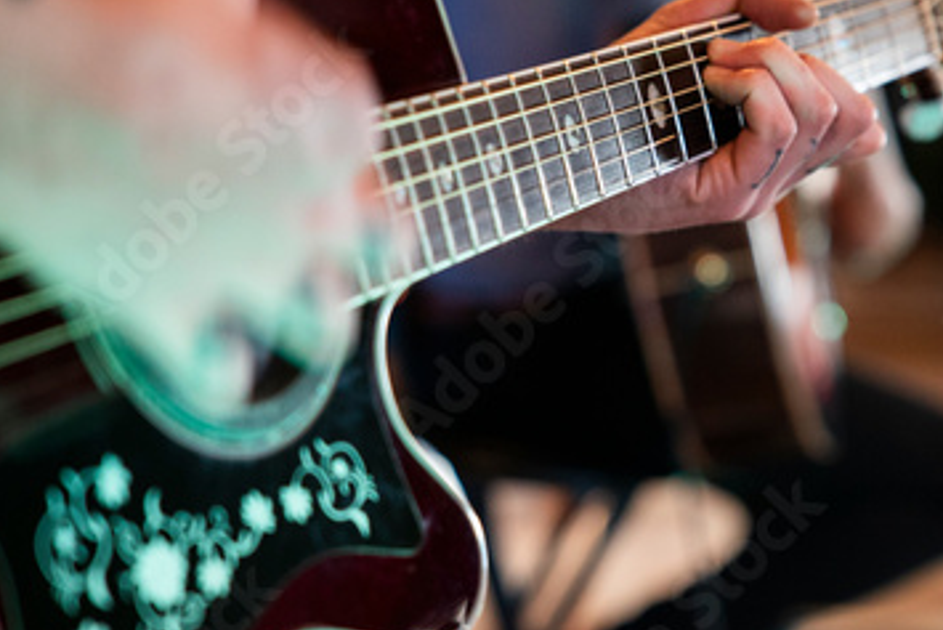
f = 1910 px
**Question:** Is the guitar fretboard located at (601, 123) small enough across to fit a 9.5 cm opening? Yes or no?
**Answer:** yes

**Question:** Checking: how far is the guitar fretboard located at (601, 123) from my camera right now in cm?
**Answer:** 81.4 cm

